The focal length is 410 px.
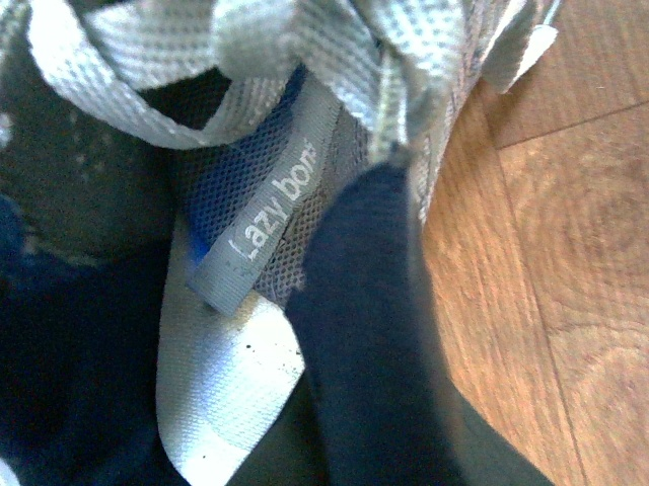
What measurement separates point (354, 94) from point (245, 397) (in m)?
0.080

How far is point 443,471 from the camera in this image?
0.063 metres

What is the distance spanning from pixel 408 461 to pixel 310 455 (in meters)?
0.015

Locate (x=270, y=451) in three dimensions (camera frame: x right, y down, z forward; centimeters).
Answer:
(-0.8, 3.1, 6.1)

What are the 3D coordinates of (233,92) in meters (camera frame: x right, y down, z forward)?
(-0.016, -0.027, 0.071)

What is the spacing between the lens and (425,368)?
0.069 meters

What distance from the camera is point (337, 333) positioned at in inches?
2.75

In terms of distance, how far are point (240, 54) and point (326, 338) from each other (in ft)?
0.157

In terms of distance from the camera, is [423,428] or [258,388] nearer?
[423,428]

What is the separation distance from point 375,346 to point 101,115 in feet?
0.189

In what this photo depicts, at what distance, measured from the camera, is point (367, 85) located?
0.198 ft

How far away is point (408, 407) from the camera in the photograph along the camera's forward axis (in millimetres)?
65

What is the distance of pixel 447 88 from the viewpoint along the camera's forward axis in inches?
2.36

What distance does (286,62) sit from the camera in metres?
0.060

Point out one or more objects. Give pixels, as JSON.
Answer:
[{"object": "tongue", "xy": [273, 191]}]

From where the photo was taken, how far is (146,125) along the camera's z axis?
6.4 cm

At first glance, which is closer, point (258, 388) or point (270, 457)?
point (270, 457)
